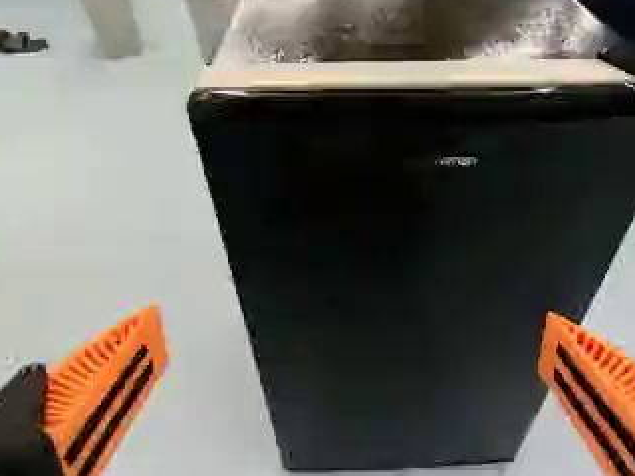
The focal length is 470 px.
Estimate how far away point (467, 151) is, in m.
0.45
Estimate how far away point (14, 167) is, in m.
1.71
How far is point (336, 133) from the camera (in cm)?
43.6
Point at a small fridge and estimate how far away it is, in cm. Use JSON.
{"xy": [433, 149], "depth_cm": 44.8}
